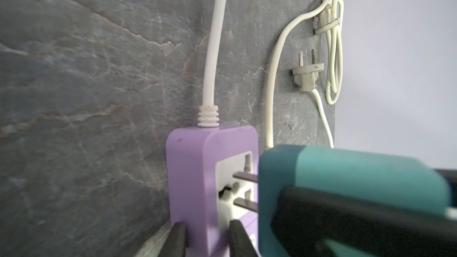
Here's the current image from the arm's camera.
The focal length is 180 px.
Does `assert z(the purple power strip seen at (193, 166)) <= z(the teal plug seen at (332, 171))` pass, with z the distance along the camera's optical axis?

No

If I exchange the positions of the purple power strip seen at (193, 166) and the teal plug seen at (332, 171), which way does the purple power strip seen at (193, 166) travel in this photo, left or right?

Right

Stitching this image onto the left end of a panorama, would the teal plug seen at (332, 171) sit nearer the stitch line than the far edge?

Yes

